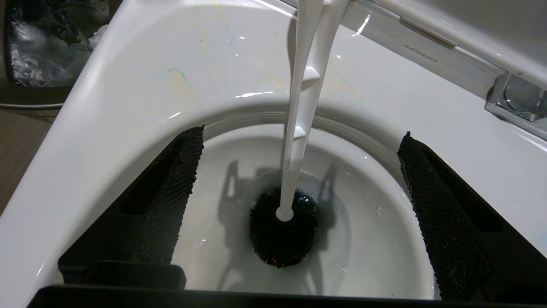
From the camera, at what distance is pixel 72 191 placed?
0.586 feet

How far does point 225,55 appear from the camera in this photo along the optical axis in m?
0.191

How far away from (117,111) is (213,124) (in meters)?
0.065

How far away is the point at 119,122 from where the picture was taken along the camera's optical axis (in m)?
0.184

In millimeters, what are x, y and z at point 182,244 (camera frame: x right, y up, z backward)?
(-100, -99, -299)

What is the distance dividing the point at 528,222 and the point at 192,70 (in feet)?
0.824

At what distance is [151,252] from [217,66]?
0.476 feet

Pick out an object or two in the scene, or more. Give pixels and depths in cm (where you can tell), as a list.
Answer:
- toilet bowl [127,107]: 18.5 cm
- toilet brush [295,140]

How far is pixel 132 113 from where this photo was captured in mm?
185

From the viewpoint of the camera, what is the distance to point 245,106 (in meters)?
0.196

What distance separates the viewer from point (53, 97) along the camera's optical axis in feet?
1.023

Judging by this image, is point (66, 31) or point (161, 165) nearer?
point (161, 165)

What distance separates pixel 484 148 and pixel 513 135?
0.022m

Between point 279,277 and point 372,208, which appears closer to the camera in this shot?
point 372,208

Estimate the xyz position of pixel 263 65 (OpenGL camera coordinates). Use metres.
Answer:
(-0.008, 0.061, -0.191)

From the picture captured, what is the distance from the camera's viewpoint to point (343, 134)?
0.789 feet

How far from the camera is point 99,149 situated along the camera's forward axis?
7.17 inches

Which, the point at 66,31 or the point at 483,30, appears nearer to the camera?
the point at 483,30
